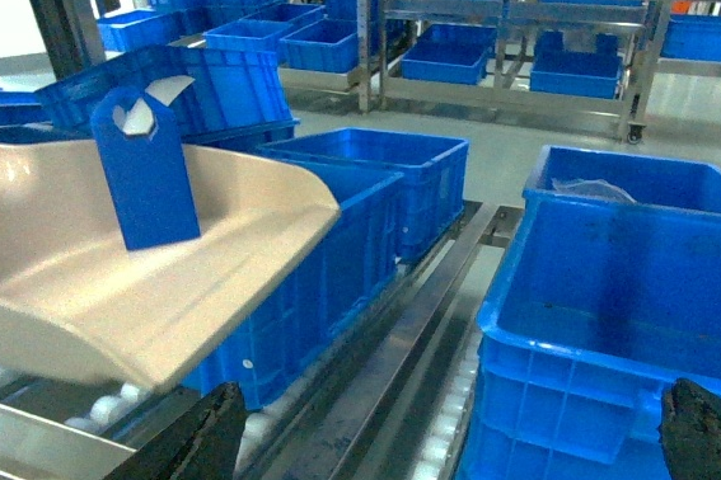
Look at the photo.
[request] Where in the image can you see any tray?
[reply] 102,290
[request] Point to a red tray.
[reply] I can't answer that: there isn't a red tray in the photo.
